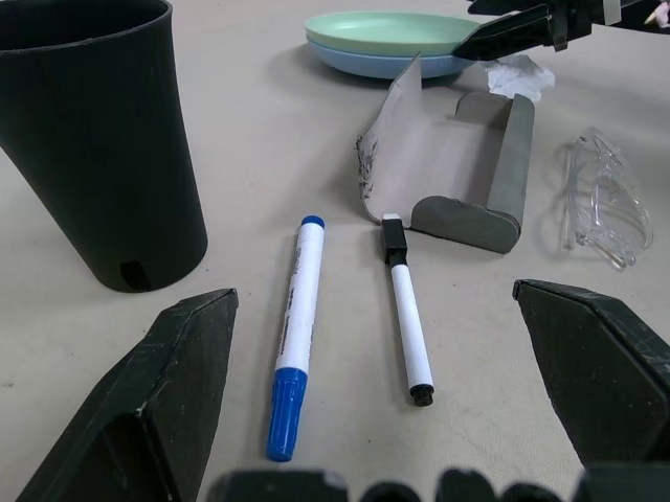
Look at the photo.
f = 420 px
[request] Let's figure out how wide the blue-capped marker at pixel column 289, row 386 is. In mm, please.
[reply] Roughly 11 mm.
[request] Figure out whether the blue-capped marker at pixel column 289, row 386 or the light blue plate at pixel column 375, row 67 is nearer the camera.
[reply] The closer one is the blue-capped marker.
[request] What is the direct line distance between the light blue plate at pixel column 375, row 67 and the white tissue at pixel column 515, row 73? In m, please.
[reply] Around 0.117 m.
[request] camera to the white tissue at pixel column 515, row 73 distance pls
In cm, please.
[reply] Somewhere near 34.1 cm.
